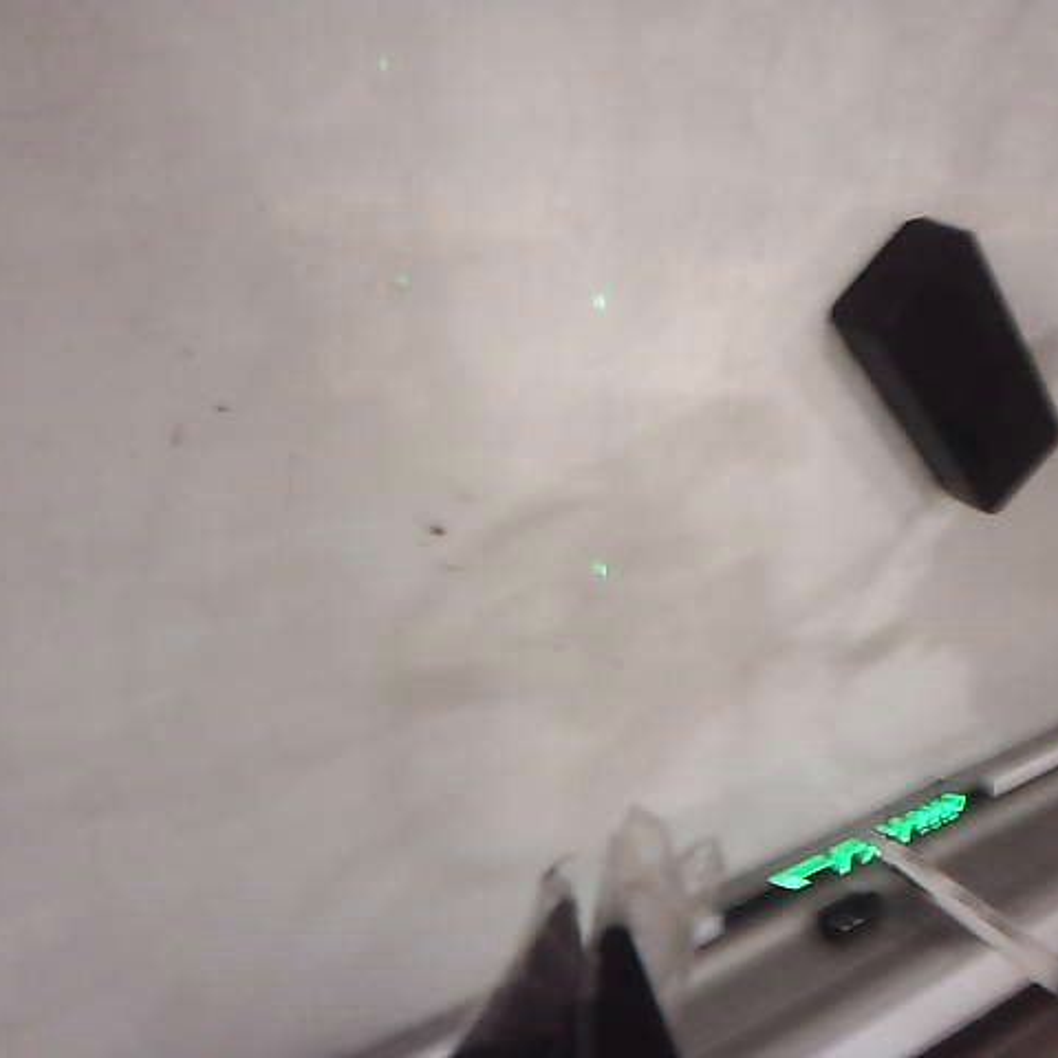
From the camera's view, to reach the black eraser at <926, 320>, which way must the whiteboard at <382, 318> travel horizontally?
right
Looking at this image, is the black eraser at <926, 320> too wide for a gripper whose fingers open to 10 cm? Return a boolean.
false
